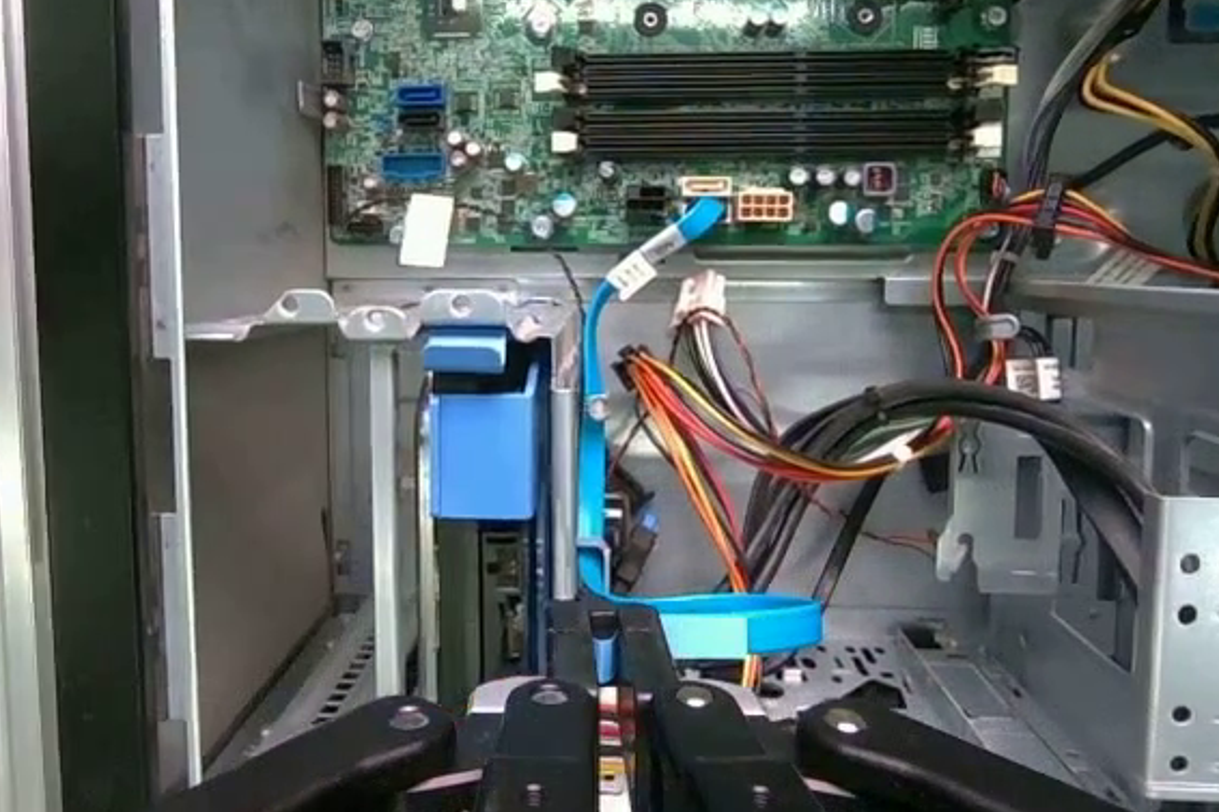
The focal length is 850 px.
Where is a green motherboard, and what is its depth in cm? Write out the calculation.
Position in the image: (591, 18)
Edge pixels: (321, 20), (1009, 20)
Size in the image = 1009 - 321 = 688 px
Actual size ≈ 24.5 cm
Depth = focal length · actual size / size in the image = 850 · 24.5 / 688 = 30.3 cm
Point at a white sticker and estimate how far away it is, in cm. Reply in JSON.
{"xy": [427, 220], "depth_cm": 26.1}
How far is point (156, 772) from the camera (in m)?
0.18
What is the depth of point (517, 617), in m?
0.18
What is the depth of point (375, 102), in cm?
31.5
